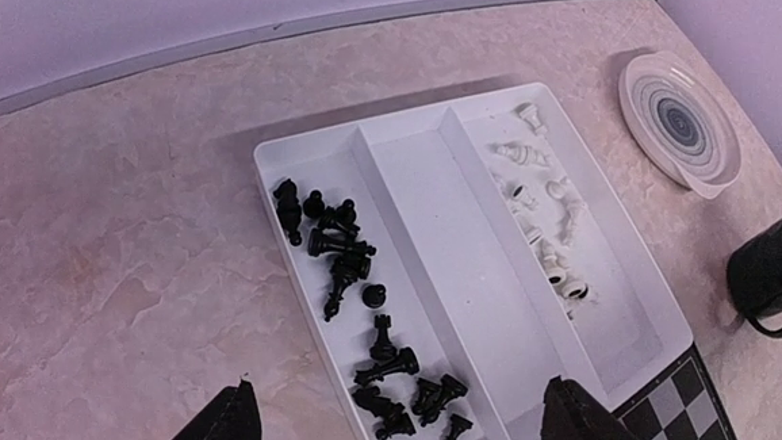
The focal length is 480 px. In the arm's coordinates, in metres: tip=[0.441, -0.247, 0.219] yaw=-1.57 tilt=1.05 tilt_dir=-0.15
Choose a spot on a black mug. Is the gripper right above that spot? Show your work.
Black mug: pixel (775, 272)
Where the gripper would land: (320, 434)
Offset right in the image ≈ 0.397 m
Offset up in the image ≈ 0.090 m
Image right, in the arm's axes = (cos(yaw), sin(yaw)) = (cos(-1.57), sin(-1.57)) = (0.001, -1.000)
Image up, in the arm's axes = (-sin(yaw), cos(yaw)) = (1.000, 0.001)
Move = offset right × image right + offset up × image up = 0.397 × (0.001, -1.000) + 0.090 × (1.000, 0.001) = (0.090, -0.397) m
Target = tip + move = (0.441, -0.247) + (0.090, -0.397) = (0.531, -0.644) m
Length of the move = √(0.090² + (-0.397)²) = 0.407 m
Lined up (within 0.02 m)? 0.407 ≥ 0.02, so no
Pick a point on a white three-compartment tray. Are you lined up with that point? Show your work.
White three-compartment tray: pixel (475, 306)
Where the gripper would land: (320, 434)
Offset right in the image ≈ 0.108 m
Offset up in the image ≈ 0.089 m
Image right, in the arm's axes = (cos(yaw), sin(yaw)) = (cos(-1.57), sin(-1.57)) = (0.001, -1.000)
Image up, in the arm's axes = (-sin(yaw), cos(yaw)) = (1.000, 0.001)
Move = offset right × image right + offset up × image up = 0.108 × (0.001, -1.000) + 0.089 × (1.000, 0.001) = (0.089, -0.108) m
Target = tip + move = (0.441, -0.247) + (0.089, -0.108) = (0.530, -0.355) m
Length of the move = √(0.089² + (-0.108)²) = 0.140 m
Lined up (within 0.02 m)? 0.140 ≥ 0.02, so no
